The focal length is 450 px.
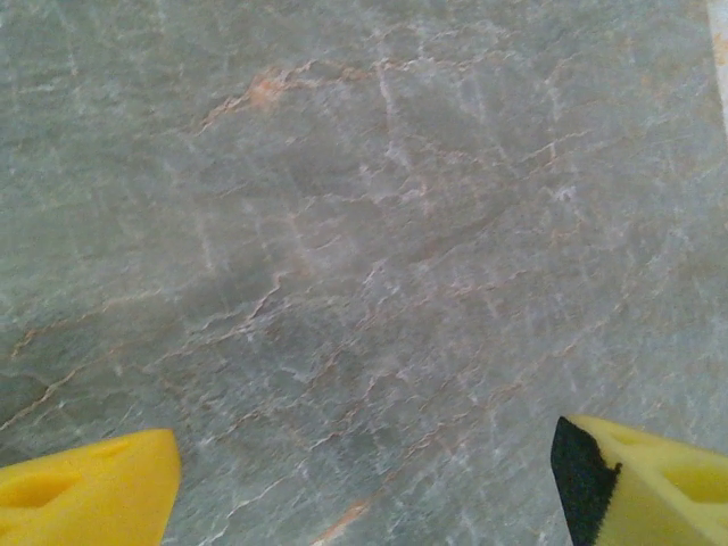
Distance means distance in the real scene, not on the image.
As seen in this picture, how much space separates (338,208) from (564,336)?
171 mm

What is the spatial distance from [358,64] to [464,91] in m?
0.07

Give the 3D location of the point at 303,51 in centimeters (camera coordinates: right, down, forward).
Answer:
(-2.3, -9.2, 18.5)

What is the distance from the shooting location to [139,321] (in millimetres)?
139

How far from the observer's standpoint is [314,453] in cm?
16.8

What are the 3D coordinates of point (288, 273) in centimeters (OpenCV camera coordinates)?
(-2.7, 0.0, 17.0)

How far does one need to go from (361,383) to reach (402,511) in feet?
0.19

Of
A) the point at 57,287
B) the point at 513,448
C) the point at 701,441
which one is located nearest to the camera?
the point at 57,287

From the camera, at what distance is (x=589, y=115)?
0.32 m

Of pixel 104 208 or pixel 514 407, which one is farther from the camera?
pixel 514 407

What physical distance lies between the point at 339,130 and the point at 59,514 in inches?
6.44

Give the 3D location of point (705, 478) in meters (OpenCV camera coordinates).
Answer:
(0.053, 0.031, 0.068)

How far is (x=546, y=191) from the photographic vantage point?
0.908 ft

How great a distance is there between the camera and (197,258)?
0.496 ft

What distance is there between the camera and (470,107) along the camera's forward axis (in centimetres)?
24.4

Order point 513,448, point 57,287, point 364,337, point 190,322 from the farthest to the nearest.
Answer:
point 513,448
point 364,337
point 190,322
point 57,287

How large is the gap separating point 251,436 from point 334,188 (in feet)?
0.33

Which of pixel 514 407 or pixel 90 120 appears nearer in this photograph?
pixel 90 120

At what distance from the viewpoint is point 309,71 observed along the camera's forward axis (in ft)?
0.61

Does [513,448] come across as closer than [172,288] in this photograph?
No

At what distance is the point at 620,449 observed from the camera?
0.07 m

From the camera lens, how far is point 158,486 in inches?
3.34

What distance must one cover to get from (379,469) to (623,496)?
0.418 feet
